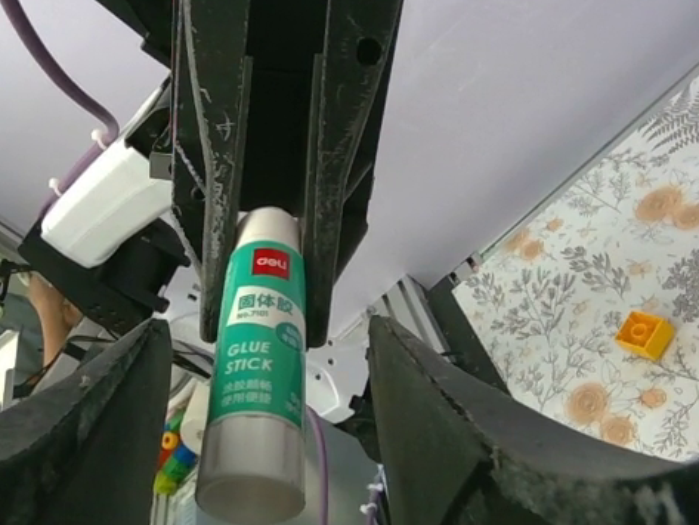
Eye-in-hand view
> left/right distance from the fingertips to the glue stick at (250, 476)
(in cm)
left 0.3
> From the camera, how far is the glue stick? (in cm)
10.8
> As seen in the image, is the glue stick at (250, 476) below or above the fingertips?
below
